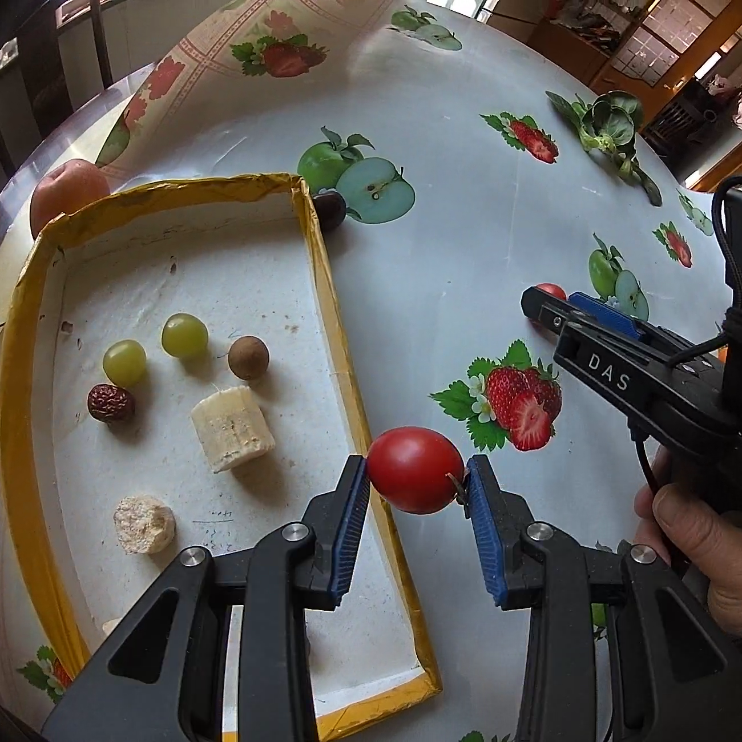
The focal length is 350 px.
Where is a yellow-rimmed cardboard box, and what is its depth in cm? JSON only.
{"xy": [326, 274], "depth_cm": 16.1}
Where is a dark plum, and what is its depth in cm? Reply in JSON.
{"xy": [329, 209], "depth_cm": 19.9}
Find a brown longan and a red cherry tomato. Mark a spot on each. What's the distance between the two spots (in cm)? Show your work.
Brown longan: pixel (247, 357), depth ≈ 15.6 cm
Red cherry tomato: pixel (414, 477), depth ≈ 10.8 cm
Difference in the image plane ≈ 9.1 cm
Depth difference = 15.6 - 10.8 = 4.8 cm
Straight-line distance = √(difference in the image plane² + depth difference²) = √(9.1² + 4.8²) = 10.3 cm
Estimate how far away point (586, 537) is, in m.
0.20
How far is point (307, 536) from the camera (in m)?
0.08
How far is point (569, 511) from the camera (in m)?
0.20
